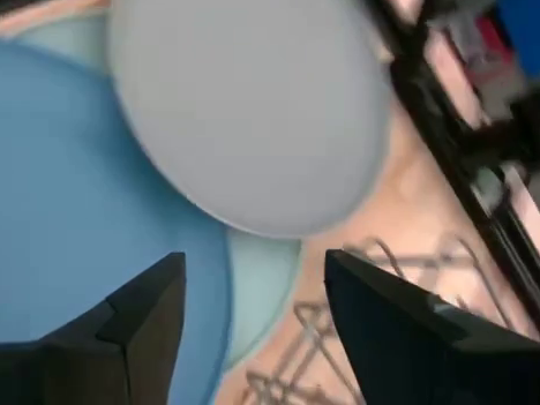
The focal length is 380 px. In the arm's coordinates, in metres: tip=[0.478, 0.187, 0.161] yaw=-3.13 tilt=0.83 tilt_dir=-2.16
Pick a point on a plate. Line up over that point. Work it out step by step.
Plate: pixel (252, 85)
Where the gripper would land: (101, 287)
Gap right in the image ≈ 0.113 m
Gap up in the image ≈ 0.180 m
Image right, in the arm's axes = (cos(yaw), sin(yaw)) = (cos(-3.13), sin(-3.13)) = (-1.000, -0.012)
Image up, in the arm's axes = (-sin(yaw), cos(yaw)) = (0.012, -1.000)
Move = gap right × image right + gap up × image up = 0.113 × (-1.000, -0.012) + 0.180 × (0.012, -1.000) = (-0.111, -0.181) m
Goal = tip + move = (0.478, 0.187) + (-0.111, -0.181) = (0.367, 0.006) m
Length of the move = √((-0.111)² + (-0.181)²) = 0.212 m
Lined up before the move (within 0.02 m)? 0.212 ≥ 0.02, so no
